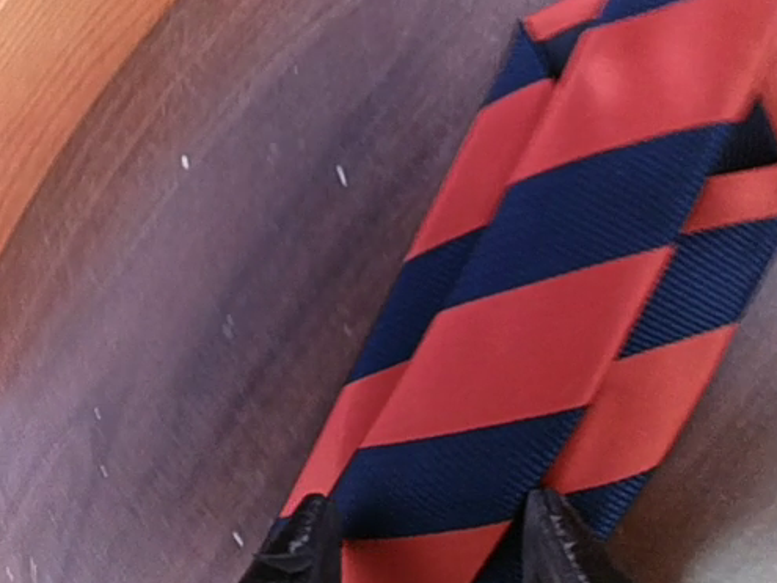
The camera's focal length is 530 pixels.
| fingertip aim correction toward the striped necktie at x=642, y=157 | 1.4 inches right, 2.6 inches up |
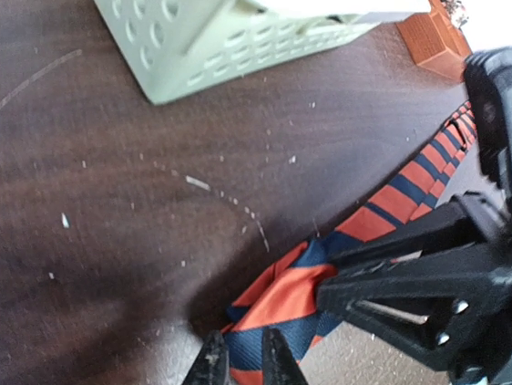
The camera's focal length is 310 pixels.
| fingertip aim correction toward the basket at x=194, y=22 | 0.6 inches left, 3.8 inches up |
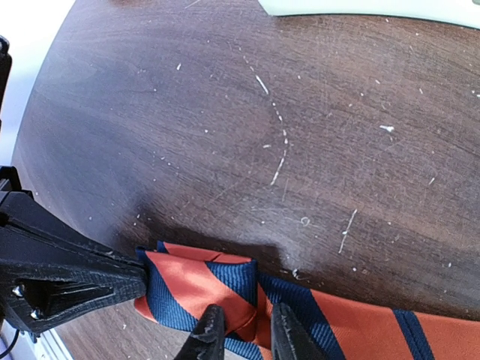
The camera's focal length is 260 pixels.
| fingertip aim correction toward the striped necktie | 0.9 inches left, 0.4 inches up |
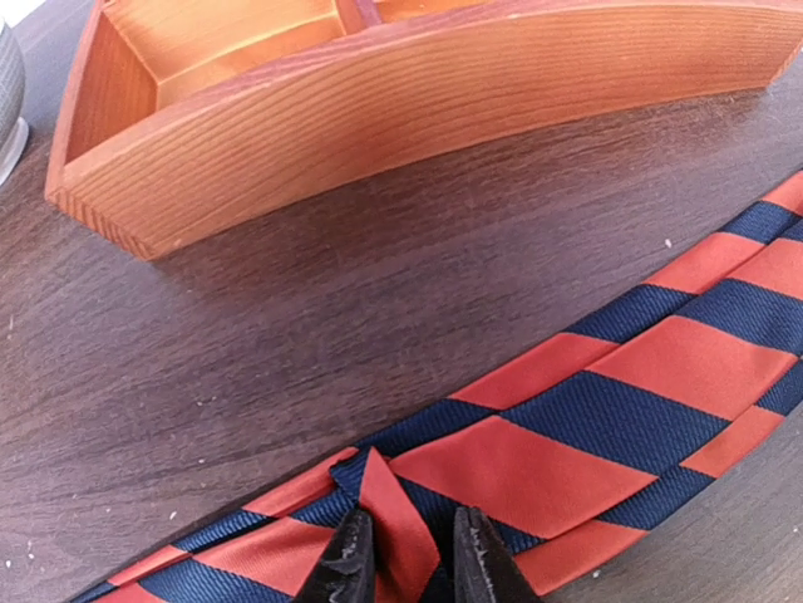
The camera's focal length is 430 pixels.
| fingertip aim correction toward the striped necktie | 1.7 inches right, 0.7 inches up |
